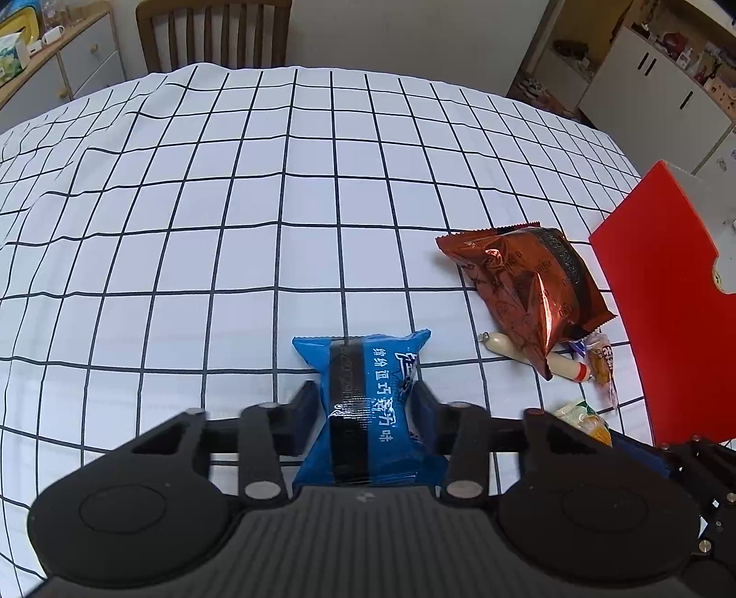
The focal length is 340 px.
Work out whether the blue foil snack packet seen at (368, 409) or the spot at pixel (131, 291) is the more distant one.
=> the spot at pixel (131, 291)
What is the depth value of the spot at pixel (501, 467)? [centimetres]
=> 15.9cm
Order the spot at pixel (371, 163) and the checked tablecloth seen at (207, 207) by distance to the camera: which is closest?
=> the checked tablecloth seen at (207, 207)
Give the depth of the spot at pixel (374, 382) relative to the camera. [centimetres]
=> 12.9cm
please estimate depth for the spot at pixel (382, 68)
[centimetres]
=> 88.1cm
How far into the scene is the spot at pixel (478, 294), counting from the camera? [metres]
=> 0.211m
